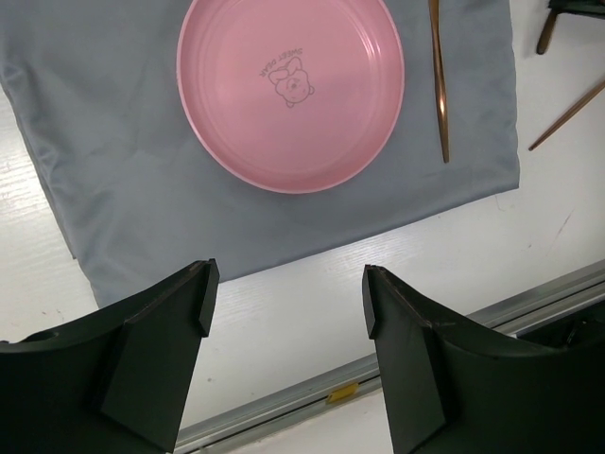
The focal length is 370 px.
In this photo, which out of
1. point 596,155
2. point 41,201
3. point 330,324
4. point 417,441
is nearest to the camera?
point 417,441

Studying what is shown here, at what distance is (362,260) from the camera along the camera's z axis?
402mm

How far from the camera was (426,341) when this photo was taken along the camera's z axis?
0.08 metres

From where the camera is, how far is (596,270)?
1.637 ft

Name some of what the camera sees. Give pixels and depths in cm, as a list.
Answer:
- rail (312, 397): 42.8 cm
- plate (290, 91): 33.8 cm

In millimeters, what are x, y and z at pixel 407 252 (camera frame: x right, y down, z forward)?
(118, 24, 415)

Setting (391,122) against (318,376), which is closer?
(391,122)

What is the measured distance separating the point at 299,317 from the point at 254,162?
0.561 ft

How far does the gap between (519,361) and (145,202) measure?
33.0 centimetres

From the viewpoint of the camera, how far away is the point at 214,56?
0.31 meters

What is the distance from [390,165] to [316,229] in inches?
3.94

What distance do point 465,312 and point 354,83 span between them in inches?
11.98

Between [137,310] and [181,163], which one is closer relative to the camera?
[137,310]

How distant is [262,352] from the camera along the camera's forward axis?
39.7 centimetres

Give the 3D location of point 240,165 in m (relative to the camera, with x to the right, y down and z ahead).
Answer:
(-0.055, -0.058, 0.333)

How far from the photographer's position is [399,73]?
0.34m

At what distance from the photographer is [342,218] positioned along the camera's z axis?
37.5 centimetres

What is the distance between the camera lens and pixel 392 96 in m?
0.35
